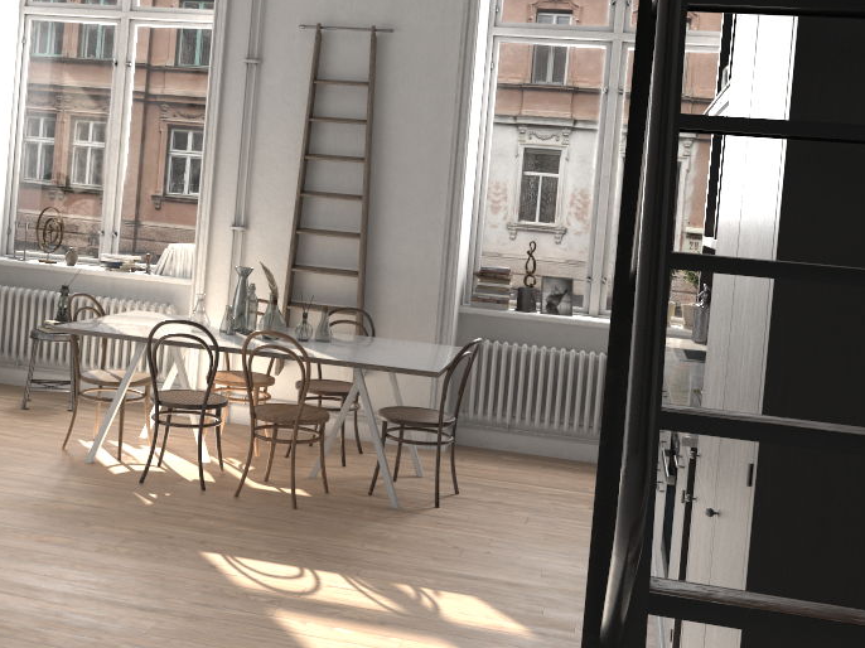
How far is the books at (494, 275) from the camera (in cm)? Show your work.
Endpoints: (473, 275), (511, 275)
Real size ≈ 26.1 cm
Apparent size = 511 - 473 = 38 px
Focal length ≈ 1120 px
Distance = focal length * real size / apparent size = 1120 * 26.1 / 38 = 769.3 cm
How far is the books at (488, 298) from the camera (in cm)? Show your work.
Endpoints: (471, 297), (510, 298)
Real size ≈ 27.1 cm
Apparent size = sqrt((510 - 471)^2 + (298 - 297)^2) = 39 px
Distance = focal length * real size / apparent size = 1120 * 27.1 / 39 = 778.3 cm
